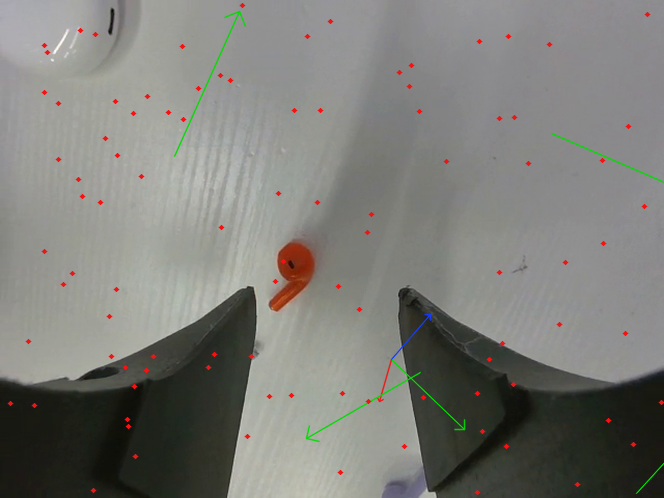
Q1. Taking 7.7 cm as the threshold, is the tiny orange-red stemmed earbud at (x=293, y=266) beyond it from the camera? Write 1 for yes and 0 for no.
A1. 1

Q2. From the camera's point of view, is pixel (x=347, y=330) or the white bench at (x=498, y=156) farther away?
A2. Pixel (x=347, y=330).

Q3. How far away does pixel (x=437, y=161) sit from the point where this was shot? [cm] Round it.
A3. 16 cm.

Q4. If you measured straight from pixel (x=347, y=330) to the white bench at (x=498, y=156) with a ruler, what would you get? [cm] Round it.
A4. 10 cm.

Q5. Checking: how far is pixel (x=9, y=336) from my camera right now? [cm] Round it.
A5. 19 cm.

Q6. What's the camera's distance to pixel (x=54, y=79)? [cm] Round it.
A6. 16 cm.

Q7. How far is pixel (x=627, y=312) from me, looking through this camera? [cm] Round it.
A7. 17 cm.

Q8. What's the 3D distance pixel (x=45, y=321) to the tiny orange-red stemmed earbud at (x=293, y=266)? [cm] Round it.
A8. 12 cm.

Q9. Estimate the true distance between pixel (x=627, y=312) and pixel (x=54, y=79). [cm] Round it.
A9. 25 cm.

